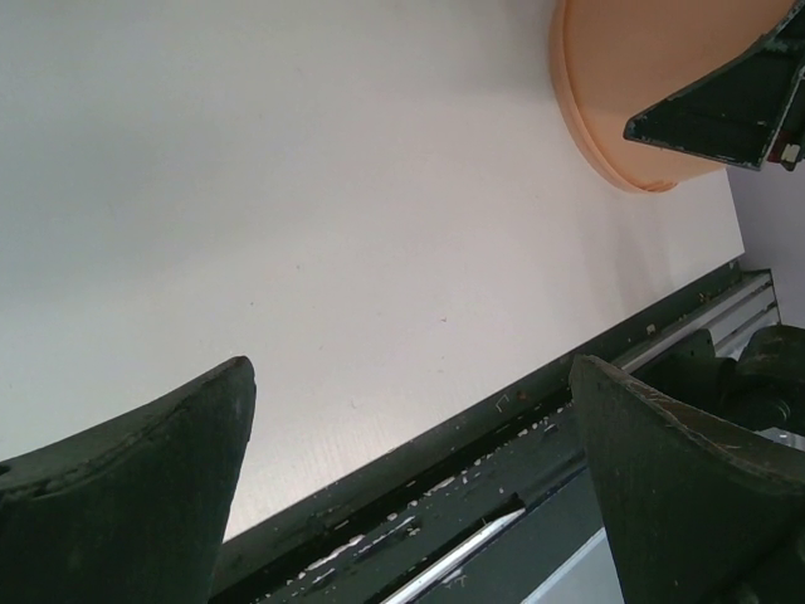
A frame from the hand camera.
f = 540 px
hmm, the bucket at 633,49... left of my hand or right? right
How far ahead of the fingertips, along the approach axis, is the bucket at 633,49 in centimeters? 37.3 centimetres
